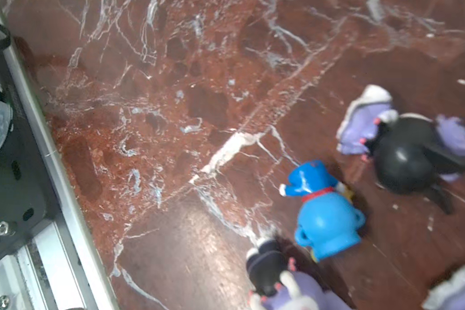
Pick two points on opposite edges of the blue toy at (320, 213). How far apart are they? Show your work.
Actual size ≈ 4.5 cm
Endpoints: (294, 170), (343, 249)
Size in pixels = √((343 - 294)² + (249 - 170)²) = 93 px
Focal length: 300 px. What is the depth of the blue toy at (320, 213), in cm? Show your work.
Distance from the camera = focal length × actual size / size in pixels = 300 × 4.5 / 93 = 14.5 cm
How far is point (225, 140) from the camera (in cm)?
19.5
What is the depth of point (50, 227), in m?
0.223
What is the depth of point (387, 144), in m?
0.136
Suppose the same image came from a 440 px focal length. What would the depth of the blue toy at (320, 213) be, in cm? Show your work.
Distance from the camera = focal length × actual size / size in pixels = 440 × 4.5 / 93 = 21.3 cm
